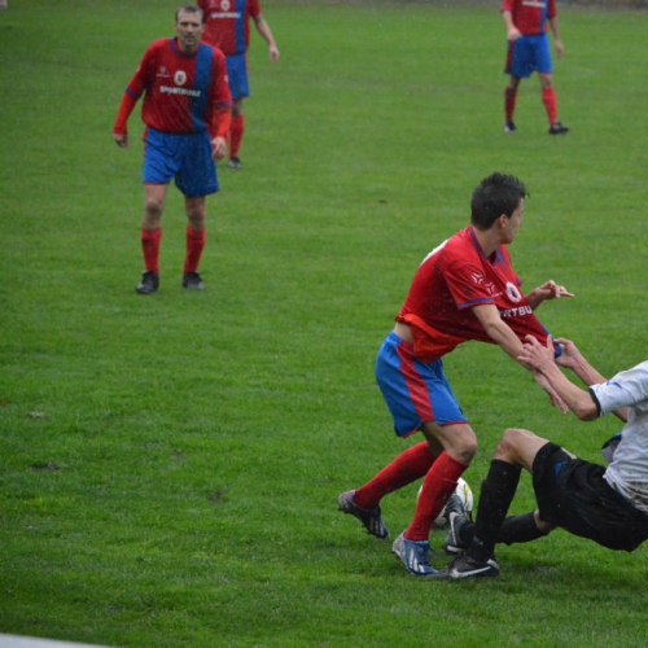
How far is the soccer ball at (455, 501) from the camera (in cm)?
1248.0
